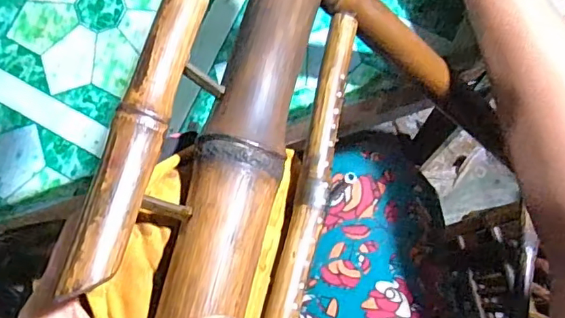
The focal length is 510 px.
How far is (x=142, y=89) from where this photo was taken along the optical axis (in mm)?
218

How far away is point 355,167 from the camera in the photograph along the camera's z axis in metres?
0.473

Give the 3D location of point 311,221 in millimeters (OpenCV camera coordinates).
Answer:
(17, 34, 277)

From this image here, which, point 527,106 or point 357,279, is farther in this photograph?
point 357,279

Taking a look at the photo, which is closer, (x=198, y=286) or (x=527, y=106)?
(x=198, y=286)

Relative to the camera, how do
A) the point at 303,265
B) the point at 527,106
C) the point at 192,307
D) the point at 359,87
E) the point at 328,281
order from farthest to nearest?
1. the point at 328,281
2. the point at 359,87
3. the point at 527,106
4. the point at 303,265
5. the point at 192,307

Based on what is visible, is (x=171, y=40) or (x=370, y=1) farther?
(x=370, y=1)

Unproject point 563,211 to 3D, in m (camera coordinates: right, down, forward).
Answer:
(0.162, 0.030, 0.286)

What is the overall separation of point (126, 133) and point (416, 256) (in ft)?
1.020

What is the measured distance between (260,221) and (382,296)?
0.222m

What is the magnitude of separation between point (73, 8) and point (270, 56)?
235mm

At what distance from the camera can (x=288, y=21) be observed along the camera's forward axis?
26.5 centimetres

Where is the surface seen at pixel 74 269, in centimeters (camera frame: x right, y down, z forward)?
(-7.7, 4.1, 19.1)

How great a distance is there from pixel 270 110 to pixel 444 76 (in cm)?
17.3

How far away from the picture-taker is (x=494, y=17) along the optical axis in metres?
0.326

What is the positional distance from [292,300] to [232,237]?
58mm

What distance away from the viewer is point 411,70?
0.361 m

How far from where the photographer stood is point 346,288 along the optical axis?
42.5 cm

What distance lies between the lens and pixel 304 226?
275mm

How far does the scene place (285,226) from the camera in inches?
11.06

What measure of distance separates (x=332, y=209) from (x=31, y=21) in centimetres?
29.1

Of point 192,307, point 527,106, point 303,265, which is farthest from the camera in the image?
point 527,106

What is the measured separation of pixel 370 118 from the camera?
1.571ft
